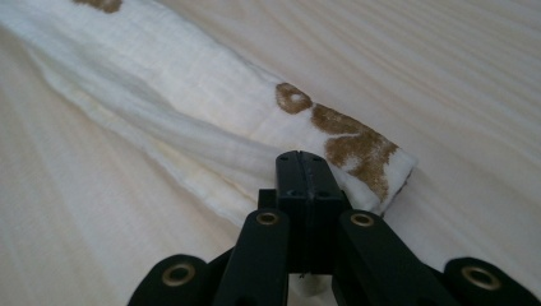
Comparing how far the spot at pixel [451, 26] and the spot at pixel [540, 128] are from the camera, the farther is the spot at pixel [451, 26].
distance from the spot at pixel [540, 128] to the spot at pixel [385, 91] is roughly 68 mm
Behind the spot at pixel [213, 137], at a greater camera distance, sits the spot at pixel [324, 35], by 52 mm.
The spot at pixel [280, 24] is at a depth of 163 mm.
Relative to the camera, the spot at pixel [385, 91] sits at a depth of 138 mm.
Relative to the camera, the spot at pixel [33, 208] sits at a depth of 125 mm.
